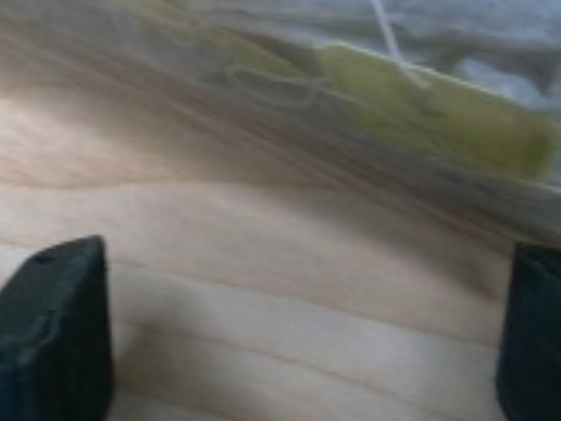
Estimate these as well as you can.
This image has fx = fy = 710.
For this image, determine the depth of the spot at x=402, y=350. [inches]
4.3
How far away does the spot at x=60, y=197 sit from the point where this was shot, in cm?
12.1
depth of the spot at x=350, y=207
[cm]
12.2
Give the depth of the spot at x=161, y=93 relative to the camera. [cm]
13.5
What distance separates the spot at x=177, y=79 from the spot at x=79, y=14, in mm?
23
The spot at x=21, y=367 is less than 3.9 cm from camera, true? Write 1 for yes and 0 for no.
0
